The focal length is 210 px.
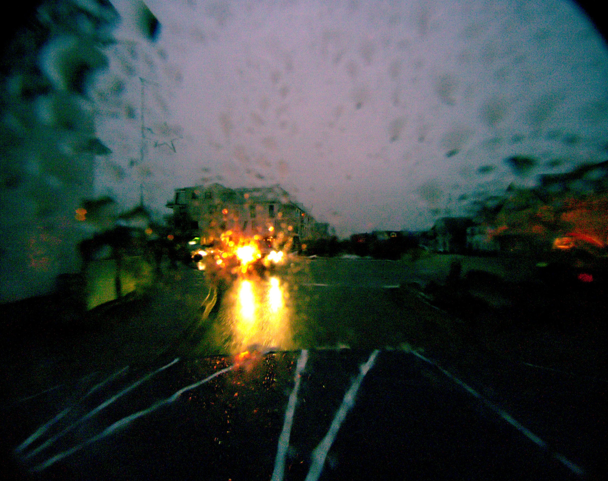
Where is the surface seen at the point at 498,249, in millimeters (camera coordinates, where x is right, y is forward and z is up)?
(34683, 38246, -1201)

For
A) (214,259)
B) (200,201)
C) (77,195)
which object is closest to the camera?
(77,195)

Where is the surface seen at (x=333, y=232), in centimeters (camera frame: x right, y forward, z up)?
(995, 7484, 377)

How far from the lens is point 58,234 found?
505cm

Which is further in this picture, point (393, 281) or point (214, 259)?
point (214, 259)

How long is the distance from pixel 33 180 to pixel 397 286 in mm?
9906

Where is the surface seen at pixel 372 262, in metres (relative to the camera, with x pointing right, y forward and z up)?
(4.51, 14.37, -1.35)

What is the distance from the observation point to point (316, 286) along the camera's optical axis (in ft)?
24.8

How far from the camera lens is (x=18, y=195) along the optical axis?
432cm

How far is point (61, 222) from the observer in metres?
5.09

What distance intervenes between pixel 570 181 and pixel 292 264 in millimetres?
42025

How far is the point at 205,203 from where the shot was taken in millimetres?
44122

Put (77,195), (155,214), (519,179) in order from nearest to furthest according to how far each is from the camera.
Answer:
1. (77,195)
2. (519,179)
3. (155,214)

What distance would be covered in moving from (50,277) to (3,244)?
1.07m

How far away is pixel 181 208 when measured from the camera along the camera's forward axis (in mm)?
45395

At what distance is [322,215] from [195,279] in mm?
43463

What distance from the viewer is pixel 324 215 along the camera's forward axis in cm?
5048

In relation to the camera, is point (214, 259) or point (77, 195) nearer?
point (77, 195)

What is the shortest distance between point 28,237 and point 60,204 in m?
0.97

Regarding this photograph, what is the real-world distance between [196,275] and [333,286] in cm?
607

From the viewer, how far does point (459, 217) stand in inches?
2392

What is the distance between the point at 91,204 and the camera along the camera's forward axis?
5604mm

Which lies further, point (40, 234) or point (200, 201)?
point (200, 201)
